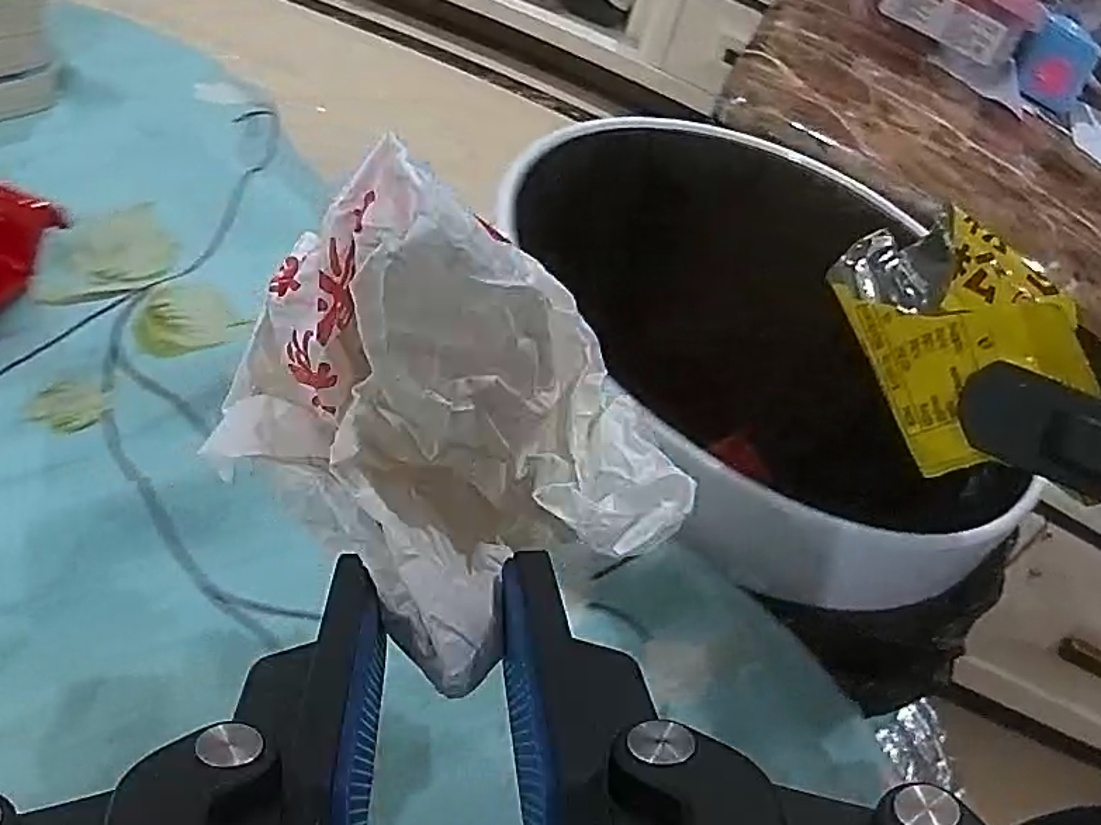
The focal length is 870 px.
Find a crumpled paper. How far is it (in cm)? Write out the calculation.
Location: (445, 381)
Opposite edges: (280, 267), (569, 557)
Size in the image = √((569 - 280)² + (557 - 267)²) = 409 px
Real size ≈ 5.6 cm
Distance = focal length × real size / size in the image = 870 × 5.6 / 409 = 11.9 cm
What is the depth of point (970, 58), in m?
0.610
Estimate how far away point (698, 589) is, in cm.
17.4
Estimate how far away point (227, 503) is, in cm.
18.2
